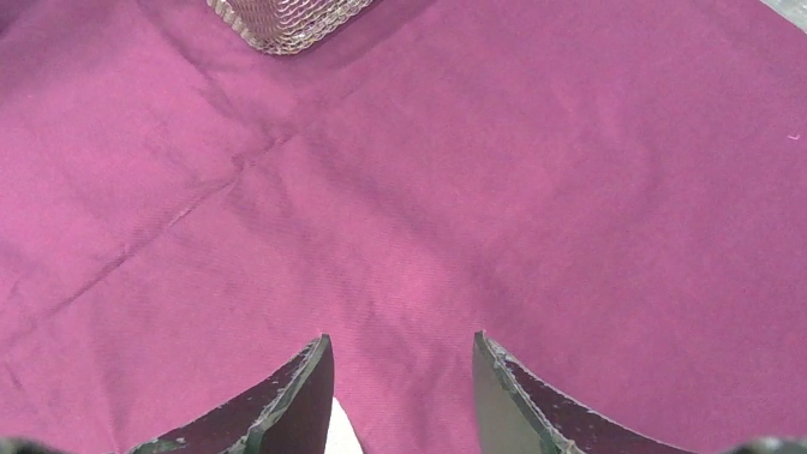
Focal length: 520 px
What is the lateral distance, with direction, from the gripper tips to the purple cloth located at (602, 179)?
=> Looks like 115 millimeters to the right.
would 330 millimeters of forward travel leave the gripper short of the purple cloth
=> No.
